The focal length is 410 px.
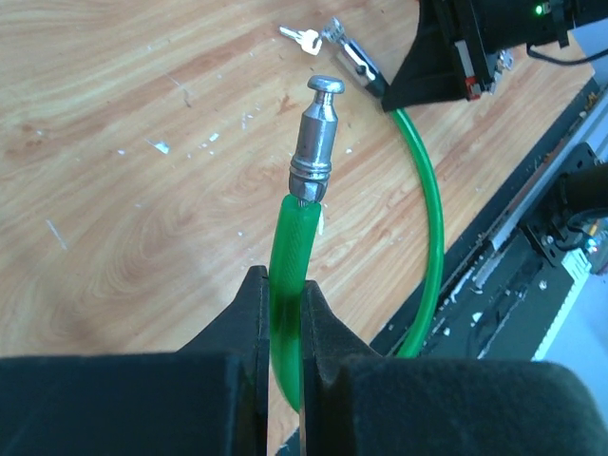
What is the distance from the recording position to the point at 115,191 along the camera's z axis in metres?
0.28

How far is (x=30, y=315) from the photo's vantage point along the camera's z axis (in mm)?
241

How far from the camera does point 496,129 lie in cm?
48.7

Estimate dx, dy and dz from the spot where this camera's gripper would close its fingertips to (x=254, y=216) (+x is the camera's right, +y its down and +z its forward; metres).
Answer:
(-0.034, -0.029, 0.173)

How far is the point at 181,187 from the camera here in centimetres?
30.0

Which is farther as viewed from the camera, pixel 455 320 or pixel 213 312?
pixel 455 320

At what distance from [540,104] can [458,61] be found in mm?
299

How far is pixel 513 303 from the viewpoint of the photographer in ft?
1.42

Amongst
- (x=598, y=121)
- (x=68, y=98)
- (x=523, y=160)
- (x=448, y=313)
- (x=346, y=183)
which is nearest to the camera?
(x=68, y=98)

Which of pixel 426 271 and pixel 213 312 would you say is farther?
pixel 426 271

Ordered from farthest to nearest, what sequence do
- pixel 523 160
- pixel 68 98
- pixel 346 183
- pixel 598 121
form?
pixel 598 121
pixel 523 160
pixel 346 183
pixel 68 98

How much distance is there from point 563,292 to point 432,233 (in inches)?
7.97

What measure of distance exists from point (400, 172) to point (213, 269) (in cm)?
20.9

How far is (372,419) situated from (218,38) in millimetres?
363

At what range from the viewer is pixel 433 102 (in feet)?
1.20

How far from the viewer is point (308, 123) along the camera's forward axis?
0.11 meters

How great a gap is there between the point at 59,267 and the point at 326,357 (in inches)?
9.35

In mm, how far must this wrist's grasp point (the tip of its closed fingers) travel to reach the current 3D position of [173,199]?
176

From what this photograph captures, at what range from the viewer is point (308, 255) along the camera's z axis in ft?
0.41

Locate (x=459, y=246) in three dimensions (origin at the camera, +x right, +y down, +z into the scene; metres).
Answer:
(0.159, 0.019, 0.424)

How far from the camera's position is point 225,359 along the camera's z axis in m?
0.04

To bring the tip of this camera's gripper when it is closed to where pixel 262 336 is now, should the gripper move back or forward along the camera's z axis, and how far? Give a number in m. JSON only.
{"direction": "back", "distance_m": 0.058}

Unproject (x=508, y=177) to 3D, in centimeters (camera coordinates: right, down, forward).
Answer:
(23.8, -5.9, 48.3)

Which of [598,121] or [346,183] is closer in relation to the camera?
[346,183]

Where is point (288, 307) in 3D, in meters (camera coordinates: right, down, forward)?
(-0.005, 0.025, 0.127)

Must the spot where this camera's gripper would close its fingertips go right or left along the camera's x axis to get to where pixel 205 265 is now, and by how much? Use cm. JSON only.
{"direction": "left", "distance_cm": 6.7}

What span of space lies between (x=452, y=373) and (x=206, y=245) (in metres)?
0.28
